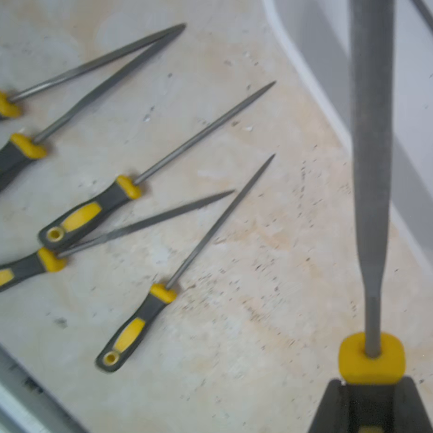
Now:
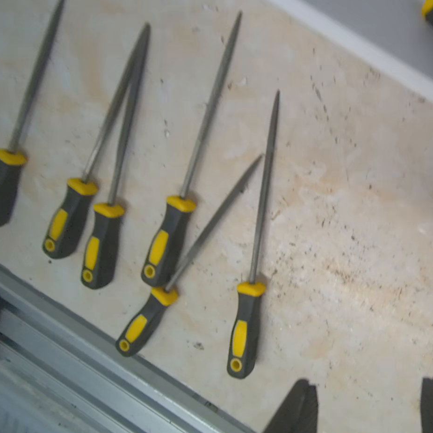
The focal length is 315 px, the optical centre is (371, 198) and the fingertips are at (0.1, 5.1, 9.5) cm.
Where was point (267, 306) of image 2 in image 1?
[168, 312]
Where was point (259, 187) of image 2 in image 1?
[219, 214]
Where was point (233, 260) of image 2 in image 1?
[154, 259]
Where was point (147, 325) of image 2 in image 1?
[9, 282]
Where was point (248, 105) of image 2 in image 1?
[243, 148]
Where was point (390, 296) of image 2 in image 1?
[282, 343]
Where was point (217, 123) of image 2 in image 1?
[206, 143]
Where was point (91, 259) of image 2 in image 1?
out of view
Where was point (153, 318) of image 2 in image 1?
[21, 277]
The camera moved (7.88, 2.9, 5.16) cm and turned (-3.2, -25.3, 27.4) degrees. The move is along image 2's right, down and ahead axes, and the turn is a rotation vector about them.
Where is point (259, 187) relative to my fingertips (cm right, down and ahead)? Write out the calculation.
In image 1: (219, 214)
Lens distortion: small
Without the rotation = (219, 214) rotated by (3.2, 25.3, -27.4) degrees = (382, 227)
Parallax in x = 382 − 259 = 123 px
Pixels from centre = 382 − 371 = 11 px
Depth = (focal length × move right − pixels from centre × move ahead) / parallax = (315 × 7.88 − 11 × 5.16) / 123 = (2482.2 − 56.76) / 123 = 2425.44 / 123 = 19.7 cm
Right of the camera = (x − centre x) × depth / focal length = (259 − 371) × 19.7 / 315 = -7.0 cm
Down from the camera = (y − centre y) × depth / focal length = (187 − 198) × 19.7 / 315 = -0.7 cm
Offset = (right, down, depth) − fingertips = (-7.0, -0.7, 19.7) − (0.1, 5.1, 9.5) = (-7.1, -5.8, 10.2) cm
Between the fingers? no
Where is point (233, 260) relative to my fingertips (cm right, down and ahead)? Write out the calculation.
In image 1: (154, 259)
Lens distortion: small
Without the rotation = (154, 259) rotated by (3.2, 25.3, -27.4) degrees = (355, 282)
Parallax in x = 355 − 233 = 122 px
Pixels from centre = 355 − 371 = -16 px
Depth = (focal length × move right − pixels from centre × move ahead) / parallax = (315 × 7.88 − (-16) × 5.16) / 122 = (2482.2 − (-82.56)) / 122 = 2564.76 / 122 = 21.0 cm
Right of the camera ≈ -9.2 cm
Down from the camera ≈ 3.8 cm
Offset = (right, down, depth) − fingertips = (-9.2, 3.8, 21.0) − (0.1, 5.1, 9.5) = (-9.3, -1.3, 11.5) cm
Between the fingers? no
